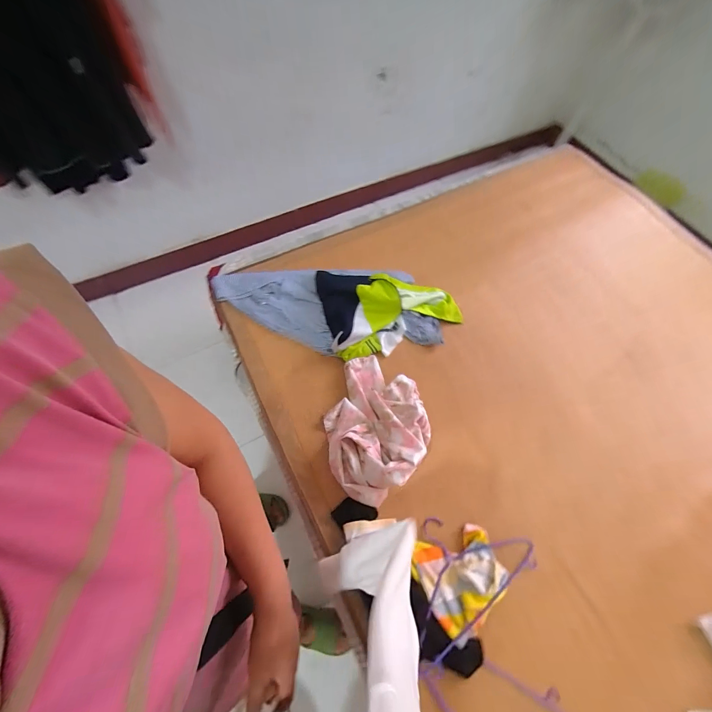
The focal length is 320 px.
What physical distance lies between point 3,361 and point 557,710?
3.432 feet

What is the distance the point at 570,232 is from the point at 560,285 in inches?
9.16

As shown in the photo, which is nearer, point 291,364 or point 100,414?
point 100,414

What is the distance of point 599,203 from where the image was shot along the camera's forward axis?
48.76 inches

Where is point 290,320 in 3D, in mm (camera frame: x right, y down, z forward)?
(-205, -109, 983)

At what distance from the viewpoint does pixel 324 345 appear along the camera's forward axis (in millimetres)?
965

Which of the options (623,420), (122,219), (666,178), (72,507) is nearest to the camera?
(72,507)

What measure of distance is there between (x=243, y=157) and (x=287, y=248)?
354 mm

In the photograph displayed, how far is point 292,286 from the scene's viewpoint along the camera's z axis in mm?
1020

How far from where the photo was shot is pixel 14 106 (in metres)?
0.835

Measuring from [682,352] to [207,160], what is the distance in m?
1.693

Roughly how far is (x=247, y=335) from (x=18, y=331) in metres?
0.798

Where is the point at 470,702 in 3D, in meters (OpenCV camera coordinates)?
(0.231, 0.699, 0.639)

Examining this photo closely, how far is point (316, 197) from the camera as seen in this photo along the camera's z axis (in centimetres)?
155.4

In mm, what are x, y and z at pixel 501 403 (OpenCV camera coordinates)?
(423, 137, 917)

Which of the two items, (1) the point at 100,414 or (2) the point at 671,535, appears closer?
(1) the point at 100,414

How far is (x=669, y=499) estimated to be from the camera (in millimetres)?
839

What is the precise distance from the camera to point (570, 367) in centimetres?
98.3

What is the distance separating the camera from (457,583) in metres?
0.710

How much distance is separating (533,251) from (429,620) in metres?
1.182

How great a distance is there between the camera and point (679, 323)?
1004mm

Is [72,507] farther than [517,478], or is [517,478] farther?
[517,478]

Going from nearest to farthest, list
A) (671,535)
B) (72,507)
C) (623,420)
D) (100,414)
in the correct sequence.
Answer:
(72,507)
(100,414)
(671,535)
(623,420)
